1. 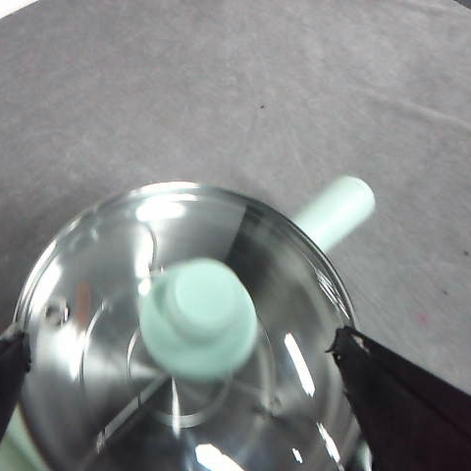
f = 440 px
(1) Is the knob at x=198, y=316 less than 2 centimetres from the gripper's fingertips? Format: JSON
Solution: {"result": false}
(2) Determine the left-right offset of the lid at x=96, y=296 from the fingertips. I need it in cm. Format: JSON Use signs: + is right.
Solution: {"right_cm": -4.4}
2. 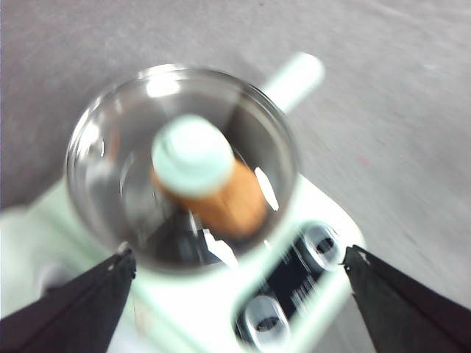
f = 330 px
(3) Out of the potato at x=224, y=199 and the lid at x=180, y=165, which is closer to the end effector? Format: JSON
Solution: {"result": "lid"}
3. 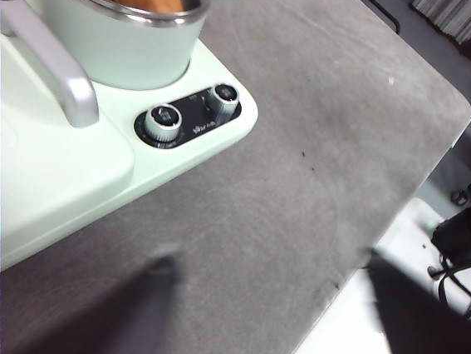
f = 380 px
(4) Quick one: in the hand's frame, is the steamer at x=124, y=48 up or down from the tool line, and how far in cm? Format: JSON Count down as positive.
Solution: {"down_cm": -5.3}
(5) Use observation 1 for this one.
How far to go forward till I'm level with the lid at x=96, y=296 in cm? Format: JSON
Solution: {"result_cm": 9.4}
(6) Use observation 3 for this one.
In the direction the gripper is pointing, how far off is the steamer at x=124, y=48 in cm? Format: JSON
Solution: {"result_cm": 25.7}
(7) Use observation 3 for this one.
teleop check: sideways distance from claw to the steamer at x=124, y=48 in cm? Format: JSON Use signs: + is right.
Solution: {"right_cm": -13.5}
